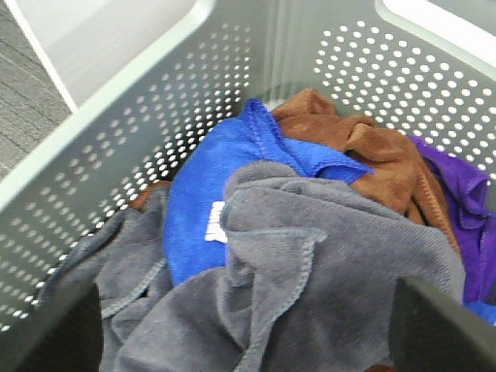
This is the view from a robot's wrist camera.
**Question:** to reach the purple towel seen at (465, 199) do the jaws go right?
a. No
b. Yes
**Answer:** b

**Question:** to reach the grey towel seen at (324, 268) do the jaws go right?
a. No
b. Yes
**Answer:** b

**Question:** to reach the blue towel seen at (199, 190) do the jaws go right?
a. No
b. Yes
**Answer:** a

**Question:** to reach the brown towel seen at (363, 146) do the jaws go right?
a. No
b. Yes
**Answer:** b

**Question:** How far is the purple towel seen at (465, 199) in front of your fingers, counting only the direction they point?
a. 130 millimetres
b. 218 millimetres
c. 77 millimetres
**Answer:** b

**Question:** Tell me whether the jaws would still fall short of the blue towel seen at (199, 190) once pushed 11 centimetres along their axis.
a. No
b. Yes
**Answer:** b

